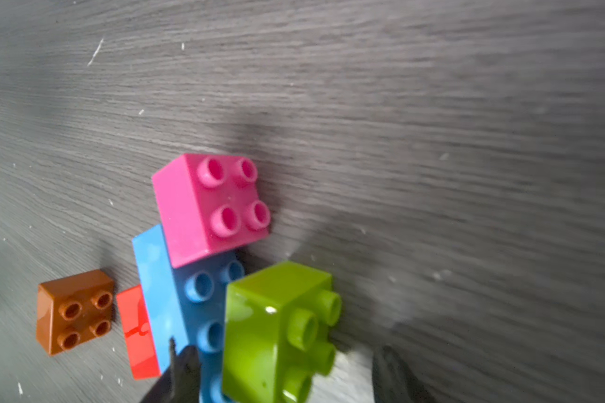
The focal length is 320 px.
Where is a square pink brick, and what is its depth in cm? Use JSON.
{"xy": [214, 216], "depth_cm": 10.1}
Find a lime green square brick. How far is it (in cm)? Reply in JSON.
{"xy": [283, 304], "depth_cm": 8.5}
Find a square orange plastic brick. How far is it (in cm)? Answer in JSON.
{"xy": [73, 298], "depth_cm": 17.7}
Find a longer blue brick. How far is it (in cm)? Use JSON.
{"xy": [183, 292], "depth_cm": 10.6}
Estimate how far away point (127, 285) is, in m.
0.19
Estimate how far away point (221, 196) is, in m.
0.11
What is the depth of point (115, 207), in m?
0.19
